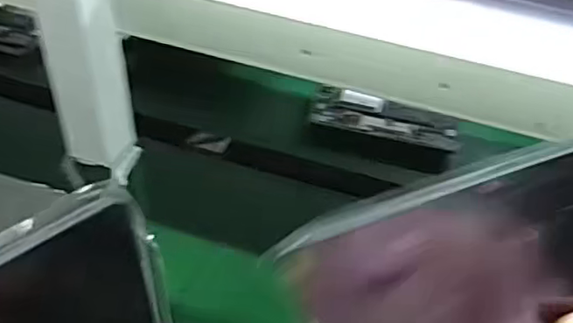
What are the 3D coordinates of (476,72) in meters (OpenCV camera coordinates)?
(0.141, -0.066, 0.431)

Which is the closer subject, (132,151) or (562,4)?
(562,4)

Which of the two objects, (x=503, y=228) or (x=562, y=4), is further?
(x=503, y=228)

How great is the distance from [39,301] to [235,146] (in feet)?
1.495

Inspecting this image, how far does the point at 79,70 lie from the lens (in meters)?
0.465

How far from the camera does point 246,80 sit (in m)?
1.126

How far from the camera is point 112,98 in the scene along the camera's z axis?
503 millimetres

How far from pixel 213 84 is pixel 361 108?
0.925ft

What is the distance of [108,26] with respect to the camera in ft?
1.503

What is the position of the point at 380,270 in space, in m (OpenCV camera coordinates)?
(0.082, 0.095, 0.523)

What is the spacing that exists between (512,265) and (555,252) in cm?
3.7

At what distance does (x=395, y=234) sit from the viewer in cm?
52.8

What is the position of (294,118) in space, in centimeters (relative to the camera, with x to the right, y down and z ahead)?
(1.6, -8.3, 113.8)

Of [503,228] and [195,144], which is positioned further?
[195,144]

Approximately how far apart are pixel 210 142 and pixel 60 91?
0.525 metres

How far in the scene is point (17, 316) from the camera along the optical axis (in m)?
0.605

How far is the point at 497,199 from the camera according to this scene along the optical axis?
50.7 centimetres

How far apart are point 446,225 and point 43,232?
365 mm

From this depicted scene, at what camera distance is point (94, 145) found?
0.516 m

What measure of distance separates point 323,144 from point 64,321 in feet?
2.009

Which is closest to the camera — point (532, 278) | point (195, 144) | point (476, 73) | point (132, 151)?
point (476, 73)

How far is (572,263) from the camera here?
0.477 meters

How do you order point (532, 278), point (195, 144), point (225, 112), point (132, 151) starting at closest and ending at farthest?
point (532, 278), point (132, 151), point (195, 144), point (225, 112)
